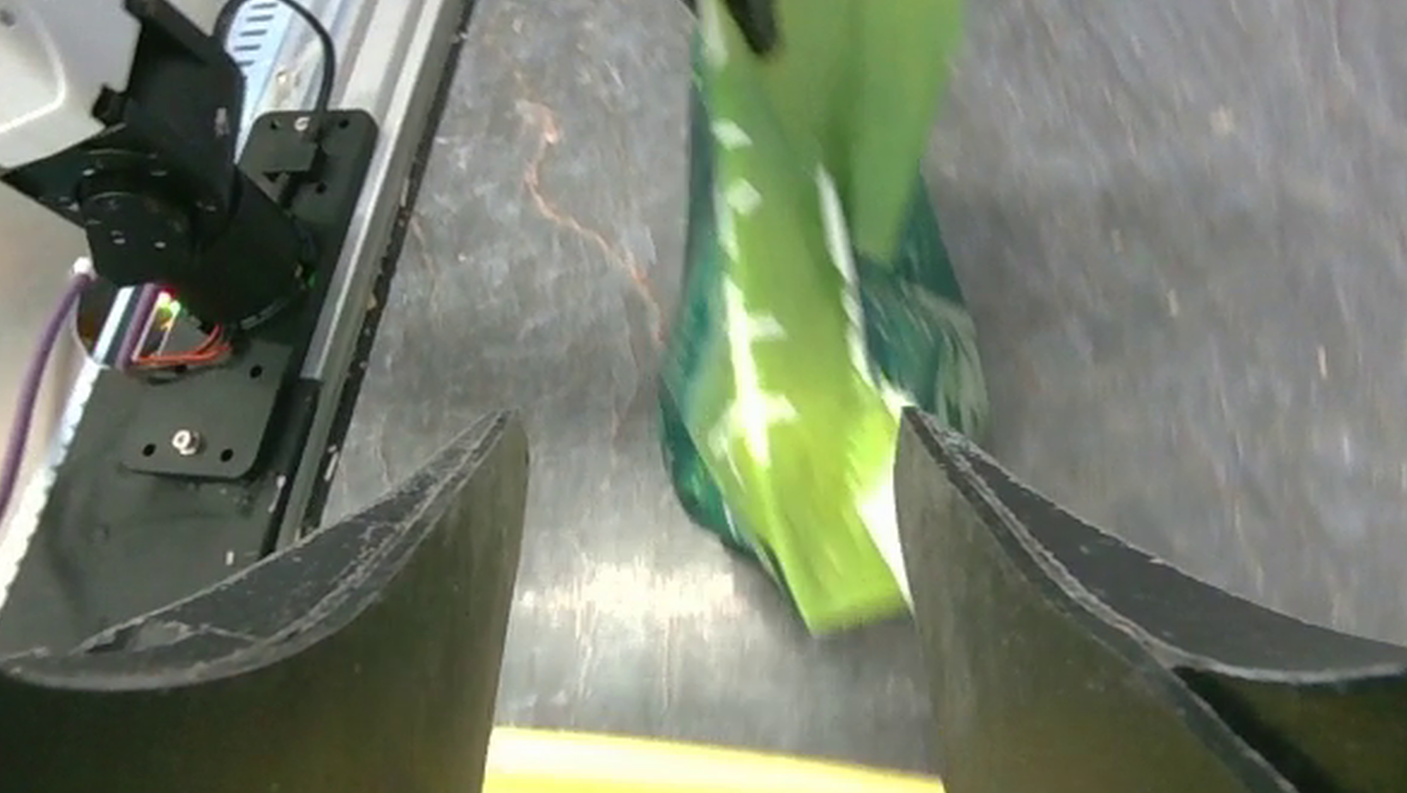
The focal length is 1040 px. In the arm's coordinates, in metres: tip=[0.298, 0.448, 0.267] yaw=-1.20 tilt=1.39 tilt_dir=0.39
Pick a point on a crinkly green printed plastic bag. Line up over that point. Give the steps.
Crinkly green printed plastic bag: pixel (822, 330)
Going straight down, the gripper lands at: (806, 705)
Offset right in the picture ≈ 0.017 m
Offset up in the picture ≈ 0.048 m
Picture right, in the arm's axes = (cos(yaw), sin(yaw)) = (cos(-1.20), sin(-1.20)) = (0.362, -0.932)
Picture up, in the arm's axes = (-sin(yaw), cos(yaw)) = (0.932, 0.362)
Move = offset right * picture right + offset up * picture up = 0.017 * (0.362, -0.932) + 0.048 * (0.932, 0.362) = (0.051, 0.002) m
Target = tip + move = (0.298, 0.448) + (0.051, 0.002) = (0.349, 0.450) m
Distance to move = sqrt(0.051^2 + 0.002^2) = 0.051 m
Lined up to begin with (within 0.02 m)? 0.051 >= 0.02, so no
